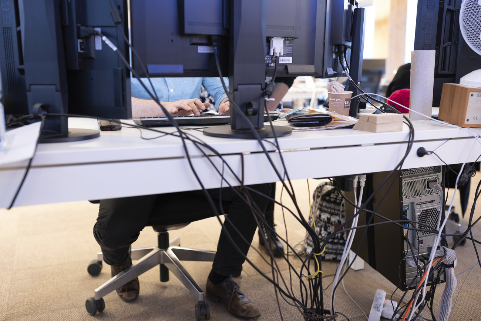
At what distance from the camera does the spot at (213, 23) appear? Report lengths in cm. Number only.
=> 129.3
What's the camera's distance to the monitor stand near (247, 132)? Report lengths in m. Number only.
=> 1.283
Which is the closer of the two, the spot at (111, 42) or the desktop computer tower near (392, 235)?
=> spot at (111, 42)
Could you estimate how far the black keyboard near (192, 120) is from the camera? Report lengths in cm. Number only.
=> 154.7
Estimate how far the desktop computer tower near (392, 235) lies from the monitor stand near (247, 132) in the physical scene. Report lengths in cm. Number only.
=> 77.8
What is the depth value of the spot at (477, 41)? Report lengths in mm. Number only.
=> 1557
